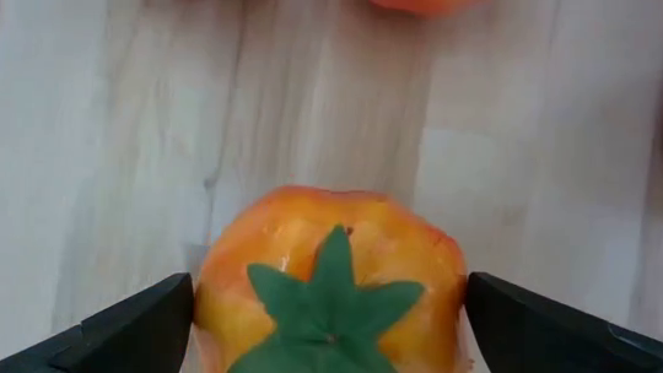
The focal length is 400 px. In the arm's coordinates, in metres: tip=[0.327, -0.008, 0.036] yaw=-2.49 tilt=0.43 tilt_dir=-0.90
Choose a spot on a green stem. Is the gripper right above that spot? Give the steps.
Green stem: pixel (329, 257)
Spot straight below the gripper: (330, 293)
Error right in the image ≈ -0.001 m
Error up in the image ≈ 0.010 m
Image right, in the arm's axes = (cos(yaw), sin(yaw)) = (cos(-2.49), sin(-2.49)) = (-0.795, -0.606)
Image up, in the arm's axes = (-sin(yaw), cos(yaw)) = (0.606, -0.795)
Move = error right × image right + error up × image up = -0.001 × (-0.795, -0.606) + 0.010 × (0.606, -0.795) = (0.007, -0.007) m
New position = tip + move = (0.327, -0.008) + (0.007, -0.007) = (0.334, -0.015) m
Length of the move = √(0.007² + (-0.007)²) = 0.010 m
Lined up (within 0.02 m)? 0.010 < 0.02, so yes
